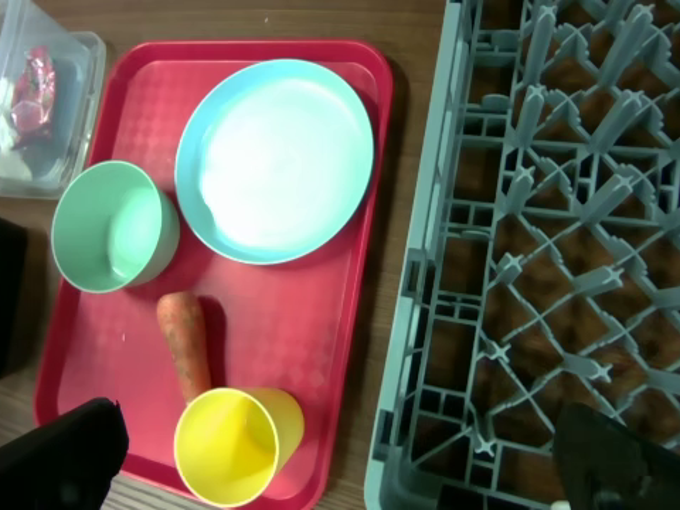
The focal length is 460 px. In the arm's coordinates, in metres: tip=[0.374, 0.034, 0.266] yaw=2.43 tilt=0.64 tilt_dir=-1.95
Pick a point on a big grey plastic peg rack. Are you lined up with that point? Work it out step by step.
Big grey plastic peg rack: at (597, 213)
Spot straight below the gripper: (413, 363)
Error right in the picture ≈ 0.121 m
Error up in the picture ≈ 0.098 m
Picture right, in the arm's axes = (cos(yaw), sin(yaw)) = (cos(2.43), sin(2.43)) = (-0.757, 0.653)
Picture up, in the arm's axes = (-sin(yaw), cos(yaw)) = (-0.653, -0.757)
Move = error right * picture right + error up * picture up = 0.121 * (-0.757, 0.653) + 0.098 * (-0.653, -0.757) = (-0.156, 0.005) m
Target = tip + move = (0.374, 0.034) + (-0.156, 0.005) = (0.218, 0.039) m
Distance to move = sqrt((-0.156)^2 + 0.005^2) = 0.156 m
Lined up (within 0.02 m)? 0.156 >= 0.02, so no
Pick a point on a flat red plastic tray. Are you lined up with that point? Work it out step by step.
Flat red plastic tray: at (312, 326)
Spot straight below the gripper: (413, 363)
Error right in the picture ≈ -0.090 m
Error up in the picture ≈ 0.024 m
Picture right, in the arm's axes = (cos(yaw), sin(yaw)) = (cos(2.43), sin(2.43)) = (-0.757, 0.653)
Picture up, in the arm's axes = (-sin(yaw), cos(yaw)) = (-0.653, -0.757)
Move = error right * picture right + error up * picture up = -0.090 * (-0.757, 0.653) + 0.024 * (-0.653, -0.757) = (0.052, -0.077) m
Target = tip + move = (0.374, 0.034) + (0.052, -0.077) = (0.426, -0.043) m
Distance to move = sqrt(0.052^2 + (-0.077)^2) = 0.093 m
Lined up (within 0.02 m)? 0.093 >= 0.02, so no
